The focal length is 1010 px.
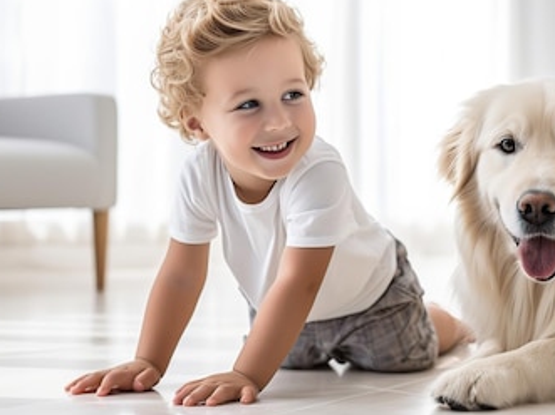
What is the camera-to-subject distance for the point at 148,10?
4688 millimetres

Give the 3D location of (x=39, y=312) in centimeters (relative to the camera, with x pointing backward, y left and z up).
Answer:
(-307, 71, -31)

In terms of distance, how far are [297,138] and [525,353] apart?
20.4 inches

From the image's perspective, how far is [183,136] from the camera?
1.81 m

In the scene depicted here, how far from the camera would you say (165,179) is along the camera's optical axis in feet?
15.7

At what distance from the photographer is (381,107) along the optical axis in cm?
548

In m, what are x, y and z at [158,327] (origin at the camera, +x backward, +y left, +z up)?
(-1.81, 0.21, -0.21)

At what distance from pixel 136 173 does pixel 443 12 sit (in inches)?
85.6

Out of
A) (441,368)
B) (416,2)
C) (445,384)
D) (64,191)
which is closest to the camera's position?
(445,384)

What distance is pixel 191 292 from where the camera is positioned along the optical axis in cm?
182

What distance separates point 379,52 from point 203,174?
3.81 metres

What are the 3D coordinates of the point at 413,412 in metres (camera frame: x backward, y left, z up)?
(-1.55, -0.21, -0.32)

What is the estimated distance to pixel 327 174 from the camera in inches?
66.9

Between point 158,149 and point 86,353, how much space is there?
101 inches

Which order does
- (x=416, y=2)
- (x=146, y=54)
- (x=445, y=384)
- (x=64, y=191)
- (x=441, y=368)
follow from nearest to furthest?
(x=445, y=384)
(x=441, y=368)
(x=64, y=191)
(x=146, y=54)
(x=416, y=2)

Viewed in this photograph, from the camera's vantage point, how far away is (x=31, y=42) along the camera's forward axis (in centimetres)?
444

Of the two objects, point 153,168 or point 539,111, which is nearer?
point 539,111

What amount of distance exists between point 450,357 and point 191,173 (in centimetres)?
75

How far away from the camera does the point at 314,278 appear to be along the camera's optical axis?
166 cm

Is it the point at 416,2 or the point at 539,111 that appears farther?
the point at 416,2

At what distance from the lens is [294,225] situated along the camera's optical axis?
1669 millimetres

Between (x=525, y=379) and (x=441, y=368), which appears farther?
(x=441, y=368)

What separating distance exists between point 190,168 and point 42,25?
2873 mm
